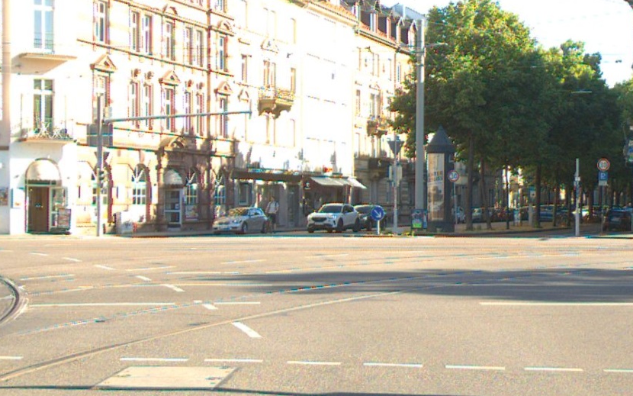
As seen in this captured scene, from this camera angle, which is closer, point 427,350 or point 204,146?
point 427,350

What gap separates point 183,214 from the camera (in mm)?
70331

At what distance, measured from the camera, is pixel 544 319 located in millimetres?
14651

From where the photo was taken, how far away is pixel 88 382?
958 centimetres

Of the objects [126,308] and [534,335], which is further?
[126,308]

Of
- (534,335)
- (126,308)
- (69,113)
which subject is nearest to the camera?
(534,335)

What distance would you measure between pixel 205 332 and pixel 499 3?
5988cm

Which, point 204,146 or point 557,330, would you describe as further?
point 204,146

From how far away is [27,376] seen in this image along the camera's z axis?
9.92 meters

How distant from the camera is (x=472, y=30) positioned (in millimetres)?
68107

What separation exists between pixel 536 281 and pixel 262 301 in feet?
18.8

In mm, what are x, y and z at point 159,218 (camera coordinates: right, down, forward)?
(-8496, 1079, 68376)

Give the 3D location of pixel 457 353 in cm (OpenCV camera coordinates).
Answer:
(134, 140, 1159)

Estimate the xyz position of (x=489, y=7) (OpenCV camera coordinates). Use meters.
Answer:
(9.80, -10.34, 69.45)

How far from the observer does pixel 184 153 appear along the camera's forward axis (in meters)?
70.7

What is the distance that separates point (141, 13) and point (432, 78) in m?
15.9

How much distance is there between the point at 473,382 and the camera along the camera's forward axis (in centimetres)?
980

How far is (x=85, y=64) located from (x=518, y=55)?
79.4 ft

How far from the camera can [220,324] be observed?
541 inches

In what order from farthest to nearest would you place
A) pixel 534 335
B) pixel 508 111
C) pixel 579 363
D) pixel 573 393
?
1. pixel 508 111
2. pixel 534 335
3. pixel 579 363
4. pixel 573 393

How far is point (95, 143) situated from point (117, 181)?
467 centimetres

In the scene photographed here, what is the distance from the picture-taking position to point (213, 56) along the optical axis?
7450 centimetres

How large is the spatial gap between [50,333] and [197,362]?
9.90ft
